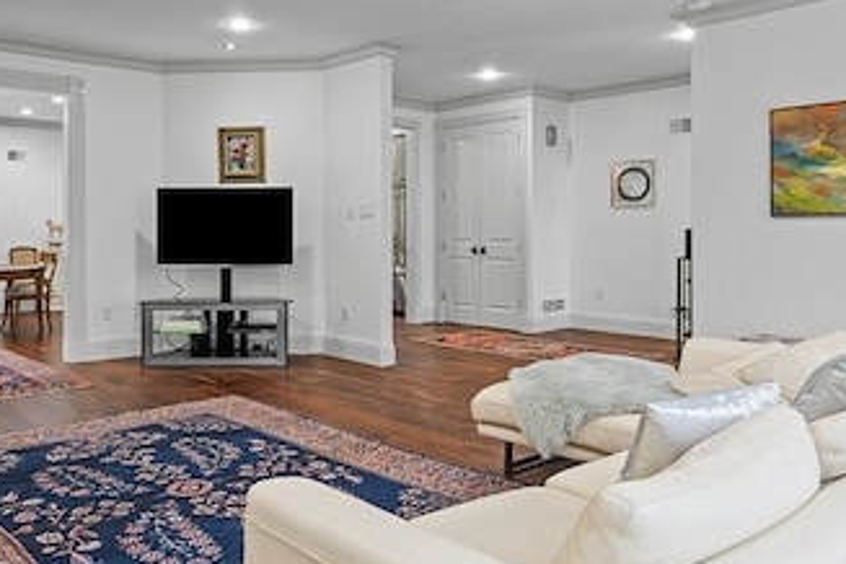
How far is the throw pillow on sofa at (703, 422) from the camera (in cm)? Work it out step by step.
Edges: (619, 477), (777, 386)
Real size ≈ 36.6 cm
Size in pixels = sqrt((777 - 619)^2 + (477 - 386)^2) = 182 px
Focal length ≈ 790 px
Distance = focal length * real size / size in pixels = 790 * 36.6 / 182 = 158.9 cm
